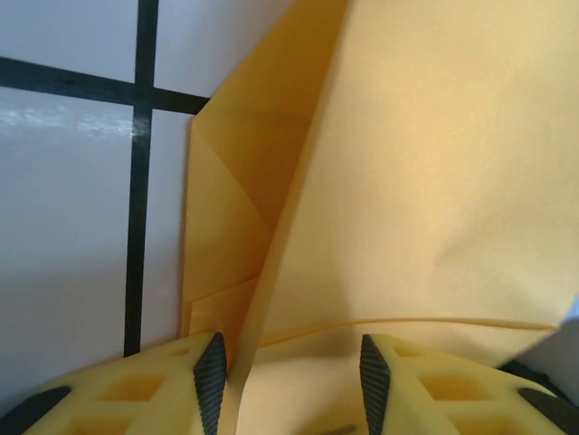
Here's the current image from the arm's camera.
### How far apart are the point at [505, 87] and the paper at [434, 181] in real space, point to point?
About 2.8 centimetres

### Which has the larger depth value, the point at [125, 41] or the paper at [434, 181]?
The paper at [434, 181]

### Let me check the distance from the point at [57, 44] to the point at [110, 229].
About 3.2 centimetres

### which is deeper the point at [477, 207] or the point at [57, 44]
The point at [477, 207]

